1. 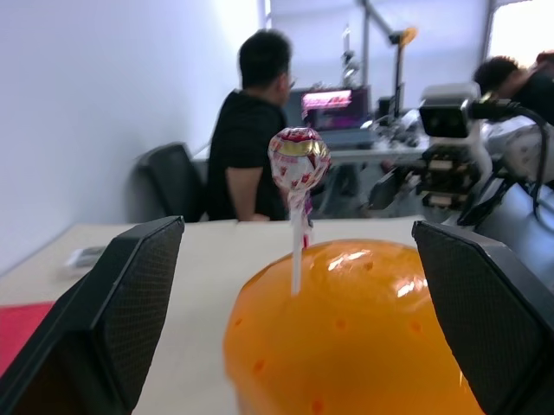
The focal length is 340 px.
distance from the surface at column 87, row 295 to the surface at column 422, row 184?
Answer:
The distance is about 34.8 centimetres.
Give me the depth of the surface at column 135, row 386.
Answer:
Close to 6.9 centimetres.
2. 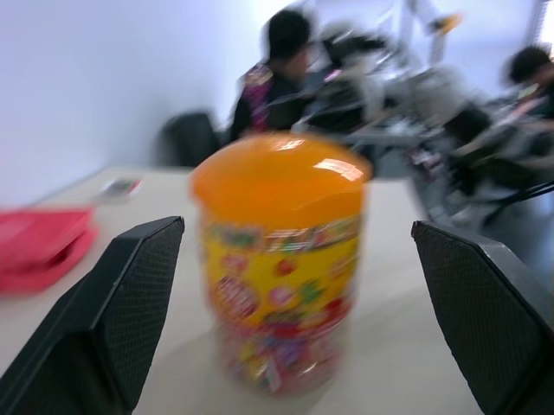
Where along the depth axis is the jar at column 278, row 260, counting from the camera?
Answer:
Maybe 22.3 centimetres.
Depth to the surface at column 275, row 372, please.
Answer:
Its depth is about 27.8 centimetres.
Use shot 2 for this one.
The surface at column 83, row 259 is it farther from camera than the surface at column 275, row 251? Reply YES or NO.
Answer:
YES
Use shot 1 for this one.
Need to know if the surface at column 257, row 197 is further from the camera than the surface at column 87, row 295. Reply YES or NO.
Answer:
YES
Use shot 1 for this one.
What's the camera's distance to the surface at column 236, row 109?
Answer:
Maybe 97.1 centimetres.
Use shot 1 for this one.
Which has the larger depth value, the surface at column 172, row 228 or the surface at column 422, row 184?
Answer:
The surface at column 422, row 184 is the more distant one.
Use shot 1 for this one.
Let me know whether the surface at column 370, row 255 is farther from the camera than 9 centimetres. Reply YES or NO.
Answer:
YES
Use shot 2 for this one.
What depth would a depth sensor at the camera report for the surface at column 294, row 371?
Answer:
Maybe 27.3 centimetres.
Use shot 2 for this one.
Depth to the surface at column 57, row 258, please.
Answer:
About 46.1 centimetres.
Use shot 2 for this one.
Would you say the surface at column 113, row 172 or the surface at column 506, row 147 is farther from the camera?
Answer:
The surface at column 113, row 172, by depth.
